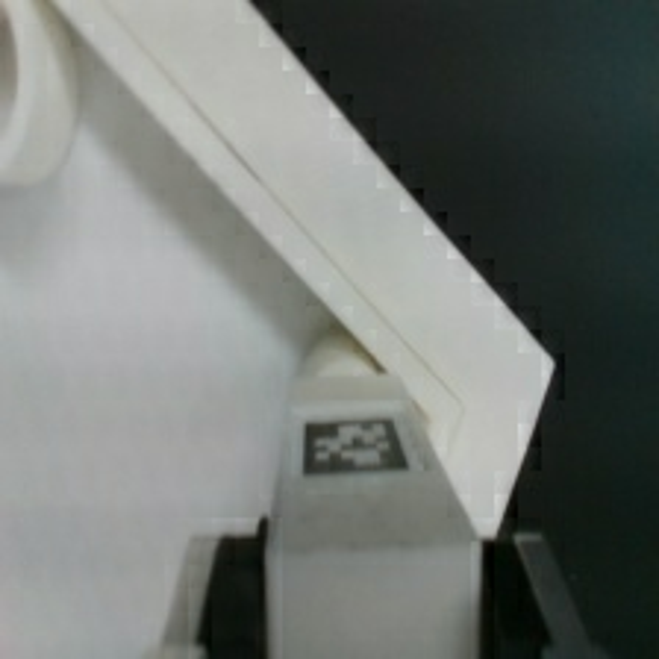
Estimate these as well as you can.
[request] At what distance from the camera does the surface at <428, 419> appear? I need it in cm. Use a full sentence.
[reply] From where the picture was taken, the surface at <428, 419> is about 13.6 centimetres away.
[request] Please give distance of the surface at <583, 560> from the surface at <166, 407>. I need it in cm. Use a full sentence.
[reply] The vector from the surface at <583, 560> to the surface at <166, 407> has a length of 15.4 centimetres.
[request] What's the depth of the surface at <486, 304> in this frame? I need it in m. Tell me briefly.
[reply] The surface at <486, 304> sits 0.135 metres from the camera.
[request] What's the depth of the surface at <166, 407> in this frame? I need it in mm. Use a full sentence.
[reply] The estimated depth of the surface at <166, 407> from the camera is 156 millimetres.
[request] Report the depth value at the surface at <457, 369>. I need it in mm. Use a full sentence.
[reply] The camera sees the surface at <457, 369> at a depth of 136 millimetres.
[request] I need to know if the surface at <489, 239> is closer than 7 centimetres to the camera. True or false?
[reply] false
